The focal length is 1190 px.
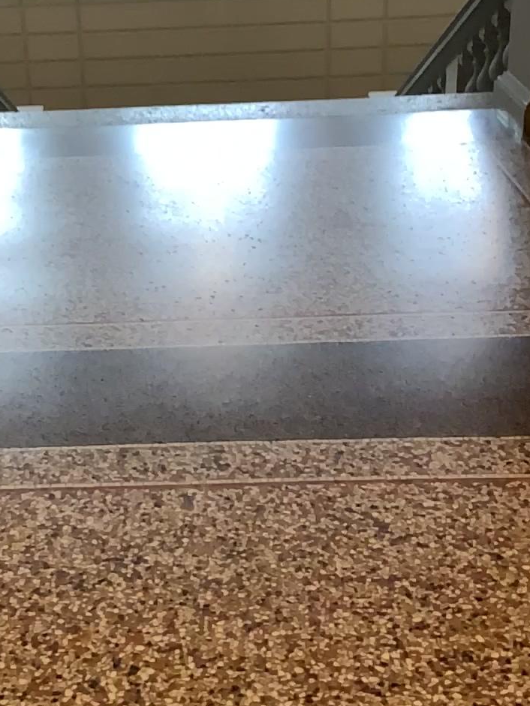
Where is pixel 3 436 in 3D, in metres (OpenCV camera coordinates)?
(-0.64, 0.21, 2.92)

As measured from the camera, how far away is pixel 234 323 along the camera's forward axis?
353cm

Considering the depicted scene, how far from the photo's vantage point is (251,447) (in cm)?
288

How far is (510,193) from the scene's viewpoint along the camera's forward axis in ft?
14.8

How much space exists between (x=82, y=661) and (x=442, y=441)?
1086 mm

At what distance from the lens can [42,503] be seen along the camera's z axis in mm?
2669

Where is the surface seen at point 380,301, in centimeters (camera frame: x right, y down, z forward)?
(35, -16, 366)

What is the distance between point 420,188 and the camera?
15.0 ft

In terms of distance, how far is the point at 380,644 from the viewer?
226 cm

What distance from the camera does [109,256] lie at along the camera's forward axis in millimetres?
4030

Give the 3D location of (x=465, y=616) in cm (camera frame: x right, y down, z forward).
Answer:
(37, 49, 232)

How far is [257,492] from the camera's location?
272 centimetres

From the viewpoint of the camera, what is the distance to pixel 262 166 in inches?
192
